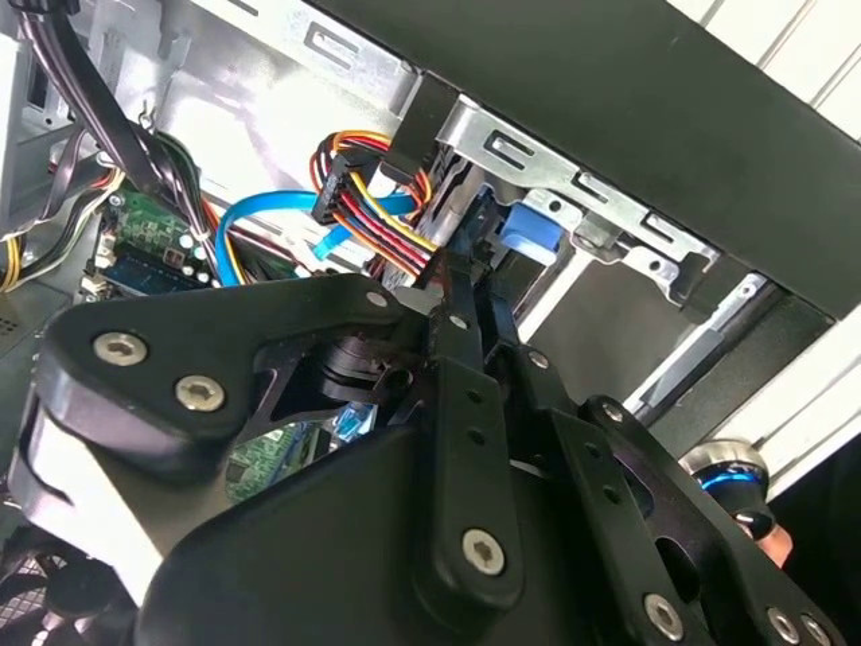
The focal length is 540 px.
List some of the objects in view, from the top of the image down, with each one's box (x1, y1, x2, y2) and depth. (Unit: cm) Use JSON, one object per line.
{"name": "black sleeved cable", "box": [20, 11, 161, 198], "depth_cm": 15.3}
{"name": "black sleeved cable", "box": [39, 129, 85, 222], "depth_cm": 21.8}
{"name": "multicolored wire bundle", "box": [309, 131, 437, 276], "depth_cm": 15.8}
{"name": "multicolored wire bundle", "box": [156, 132, 301, 285], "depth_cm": 24.3}
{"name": "green circuit board", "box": [116, 190, 206, 272], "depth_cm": 30.6}
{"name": "blue plastic latch", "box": [500, 203, 562, 266], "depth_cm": 15.3}
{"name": "blue plastic latch", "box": [313, 225, 351, 260], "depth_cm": 24.8}
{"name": "green circuit board", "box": [227, 424, 319, 503], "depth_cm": 41.0}
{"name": "black computer fan", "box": [0, 526, 135, 646], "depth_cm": 32.6}

